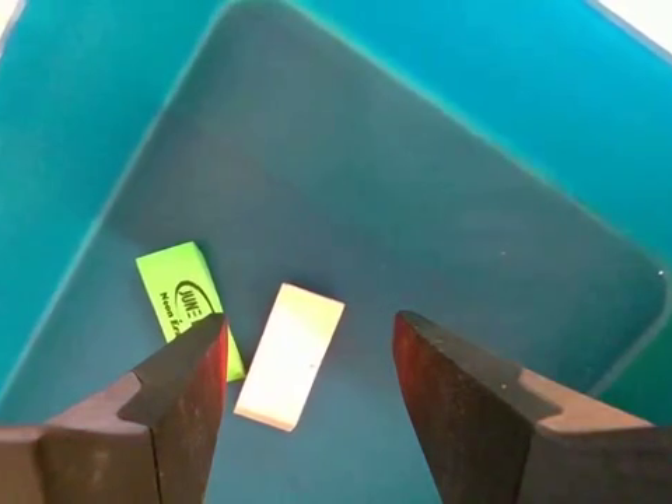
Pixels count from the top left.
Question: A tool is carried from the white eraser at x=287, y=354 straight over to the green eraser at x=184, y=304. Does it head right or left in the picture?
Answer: Left.

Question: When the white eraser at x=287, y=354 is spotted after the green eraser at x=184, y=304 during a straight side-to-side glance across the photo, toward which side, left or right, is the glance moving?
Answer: Right.

